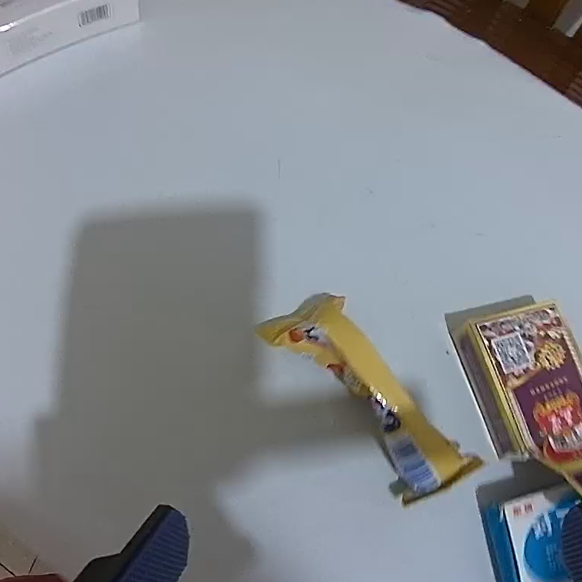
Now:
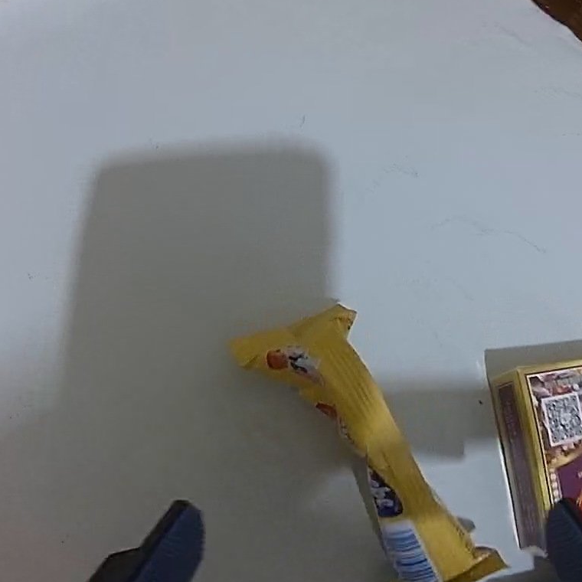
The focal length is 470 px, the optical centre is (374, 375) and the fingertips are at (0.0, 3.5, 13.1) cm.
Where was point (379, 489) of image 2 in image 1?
[381, 413]
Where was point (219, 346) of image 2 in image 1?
[245, 334]
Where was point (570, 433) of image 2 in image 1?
[518, 362]
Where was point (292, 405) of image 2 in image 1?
[310, 366]
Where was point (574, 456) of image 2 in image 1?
[525, 379]
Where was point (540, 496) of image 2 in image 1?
[504, 412]
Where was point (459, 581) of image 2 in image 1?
[454, 479]
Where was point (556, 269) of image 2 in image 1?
[492, 246]
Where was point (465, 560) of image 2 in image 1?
[456, 464]
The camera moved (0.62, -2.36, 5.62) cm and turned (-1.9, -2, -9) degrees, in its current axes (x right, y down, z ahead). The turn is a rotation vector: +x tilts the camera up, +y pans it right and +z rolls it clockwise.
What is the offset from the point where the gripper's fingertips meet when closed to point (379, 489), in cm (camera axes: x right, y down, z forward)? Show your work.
In image 1: (381, 413)
Lens distortion: small
Corrected for the turn = (381, 413) rotated by (1.9, 2, 9) degrees = (393, 399)
Disparity in y = 399 - 489 = -90 px
Pixels from centre = 399 - 375 = 24 px
Depth = (focal length * move down - pixels from centre * move ahead) / disparity = (470 * (-2.36) - 24 * 5.62) / (-90) = (-1109.2 - 134.88) / (-90) = -1244.08 / (-90) = 13.8 cm
Right of the camera = (x - centre x) * depth / focal length = (379 - 374) * 13.8 / 470 = 0.1 cm
Down from the camera = (y - centre y) * depth / focal length = (489 - 375) * 13.8 / 470 = 3.3 cm
From the fingertips = (right, down, depth) - fingertips = (0.1, 3.3, 13.8) - (0.0, 3.5, 13.1) = (0.1, -0.2, 0.7) cm
Would closing now pinch that exact spot? maybe
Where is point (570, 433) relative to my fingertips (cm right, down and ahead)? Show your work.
In image 1: (518, 362)
Lens distortion: noticeable, but triangulation still works here
Corrected for the turn = (518, 362) rotated by (1.9, 2, 9) degrees = (538, 370)
Disparity in y = 370 - 433 = -63 px
Pixels from centre = 370 - 375 = -5 px
Depth = (focal length * move down - pixels from centre * move ahead) / disparity = (470 * (-2.36) - (-5) * 5.62) / (-63) = (-1109.2 - (-28.1)) / (-63) = -1081.1 / (-63) = 17.2 cm
Right of the camera ≈ 7.7 cm
Down from the camera ≈ 2.2 cm
From the fingertips = (right, down, depth) - fingertips = (7.7, 2.2, 17.2) - (0.0, 3.5, 13.1) = (7.7, -1.3, 4.1) cm
Would closing now pinch that exact spot? no
